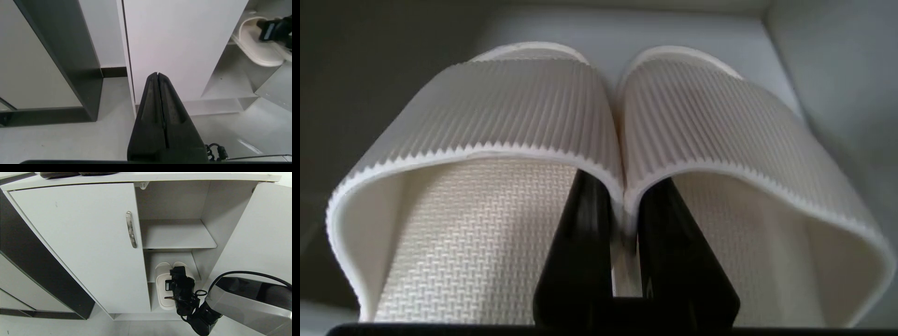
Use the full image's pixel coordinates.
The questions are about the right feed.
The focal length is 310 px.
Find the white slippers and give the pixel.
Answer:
[488, 122]

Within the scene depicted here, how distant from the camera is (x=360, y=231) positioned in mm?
118

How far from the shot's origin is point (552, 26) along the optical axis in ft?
0.886
